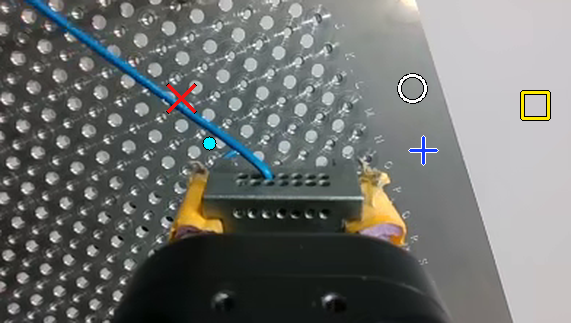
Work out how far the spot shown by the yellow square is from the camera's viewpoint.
~35.6 centimetres.
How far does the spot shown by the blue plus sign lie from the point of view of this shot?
~33.9 centimetres.
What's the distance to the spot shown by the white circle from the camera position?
~32.7 centimetres.
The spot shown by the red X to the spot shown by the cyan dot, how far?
~3.9 centimetres.
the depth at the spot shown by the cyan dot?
~33.4 centimetres.
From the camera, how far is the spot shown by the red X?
~32.6 centimetres.
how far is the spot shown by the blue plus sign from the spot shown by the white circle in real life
~4.9 centimetres.
